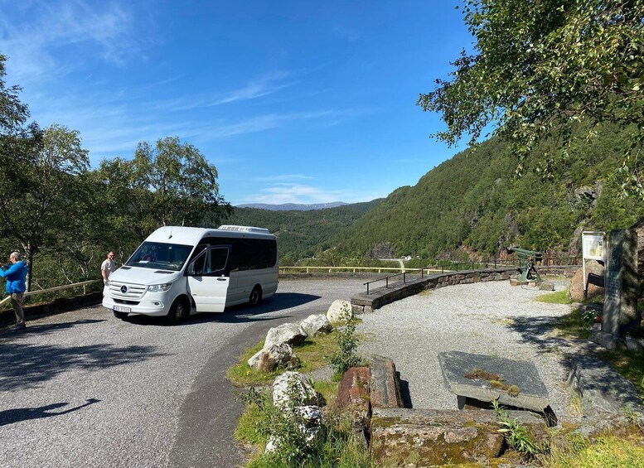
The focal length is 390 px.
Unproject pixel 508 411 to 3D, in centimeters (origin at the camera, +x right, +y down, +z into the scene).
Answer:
(170, 162, 353)

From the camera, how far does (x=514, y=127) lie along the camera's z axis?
6.75 meters

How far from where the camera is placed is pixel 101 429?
4.17 meters

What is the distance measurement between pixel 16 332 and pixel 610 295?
12489 millimetres

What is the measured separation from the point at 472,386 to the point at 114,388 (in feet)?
15.5

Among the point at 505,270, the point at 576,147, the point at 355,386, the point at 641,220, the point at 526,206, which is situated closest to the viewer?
the point at 355,386

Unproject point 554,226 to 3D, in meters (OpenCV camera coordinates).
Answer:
(28.93, -0.93, 48.12)

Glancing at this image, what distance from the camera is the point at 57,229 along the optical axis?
55.5ft

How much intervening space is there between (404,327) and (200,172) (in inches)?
868

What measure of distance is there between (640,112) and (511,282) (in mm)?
13714

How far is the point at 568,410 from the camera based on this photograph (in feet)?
16.3

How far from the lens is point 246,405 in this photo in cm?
484

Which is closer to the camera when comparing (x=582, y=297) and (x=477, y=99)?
(x=477, y=99)

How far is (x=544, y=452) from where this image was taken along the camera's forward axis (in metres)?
3.03

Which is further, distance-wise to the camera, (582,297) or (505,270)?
(505,270)

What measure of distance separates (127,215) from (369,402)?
24.3 meters

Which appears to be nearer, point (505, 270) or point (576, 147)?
point (576, 147)

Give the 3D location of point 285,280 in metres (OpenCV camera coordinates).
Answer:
(-2.08, 2.65, 22.06)

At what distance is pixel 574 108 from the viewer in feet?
18.9

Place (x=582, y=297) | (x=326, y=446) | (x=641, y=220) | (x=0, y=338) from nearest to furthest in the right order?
(x=326, y=446)
(x=0, y=338)
(x=641, y=220)
(x=582, y=297)

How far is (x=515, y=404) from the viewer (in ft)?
12.3

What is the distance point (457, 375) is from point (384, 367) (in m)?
1.31

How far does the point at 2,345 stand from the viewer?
748 cm
